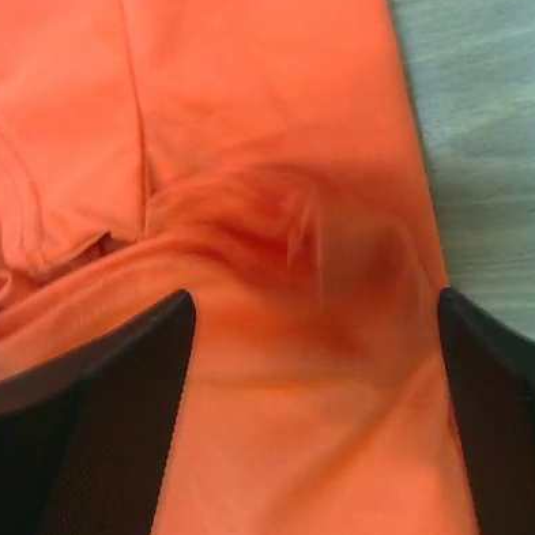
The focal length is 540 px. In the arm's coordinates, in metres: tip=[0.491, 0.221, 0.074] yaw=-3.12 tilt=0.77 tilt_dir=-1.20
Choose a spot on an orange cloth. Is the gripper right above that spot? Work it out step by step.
Orange cloth: at (150, 94)
Spot straight below the gripper: (342, 276)
Error right in the image ≈ -0.078 m
Error up in the image ≈ 0.062 m
Image right, in the arm's axes = (cos(yaw), sin(yaw)) = (cos(-3.12), sin(-3.12)) = (-1.000, -0.022)
Image up, in the arm's axes = (-sin(yaw), cos(yaw)) = (0.022, -1.000)
Move = error right × image right + error up × image up = -0.078 × (-1.000, -0.022) + 0.062 × (0.022, -1.000) = (0.079, -0.060) m
New position = tip + move = (0.491, 0.221) + (0.079, -0.060) = (0.570, 0.161) m
Distance to move = √(0.079² + (-0.060)²) = 0.099 m
Lined up (within 0.02 m)? 0.099 ≥ 0.02, so no
